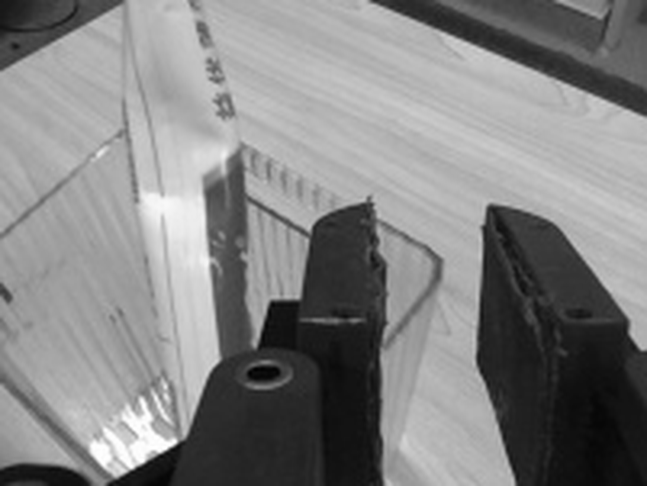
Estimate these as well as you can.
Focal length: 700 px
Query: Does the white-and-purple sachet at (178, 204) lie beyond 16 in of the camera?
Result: No.
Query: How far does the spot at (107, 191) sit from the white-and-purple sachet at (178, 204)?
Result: About 1.2 in.
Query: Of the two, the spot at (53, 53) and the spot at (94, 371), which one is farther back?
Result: The spot at (53, 53).
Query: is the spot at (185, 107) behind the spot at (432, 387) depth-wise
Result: No.
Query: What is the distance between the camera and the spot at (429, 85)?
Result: About 16.1 in.
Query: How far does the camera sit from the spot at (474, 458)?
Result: About 10.5 in.
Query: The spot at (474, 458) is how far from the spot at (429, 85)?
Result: About 8.9 in.
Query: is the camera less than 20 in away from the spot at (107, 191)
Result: Yes.
